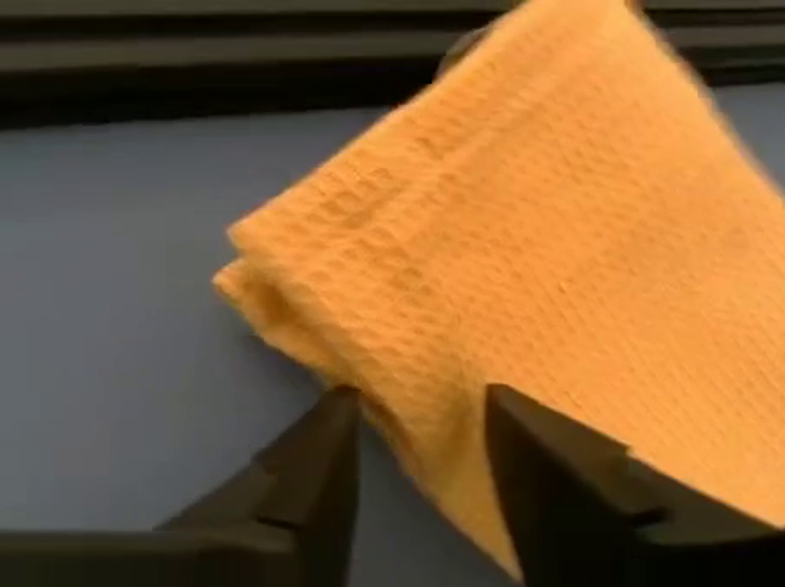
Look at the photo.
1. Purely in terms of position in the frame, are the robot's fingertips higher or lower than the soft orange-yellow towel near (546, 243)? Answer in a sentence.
The robot's fingertips are lower in the frame.
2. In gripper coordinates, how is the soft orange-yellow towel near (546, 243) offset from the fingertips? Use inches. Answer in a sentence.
In the end effector's own frame, reaching the soft orange-yellow towel near (546, 243) takes a move of 1.2in right, 1.1in up and 1.2in forward.
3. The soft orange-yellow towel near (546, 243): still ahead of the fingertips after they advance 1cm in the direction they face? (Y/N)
Y
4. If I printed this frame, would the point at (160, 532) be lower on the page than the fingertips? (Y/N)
Y.
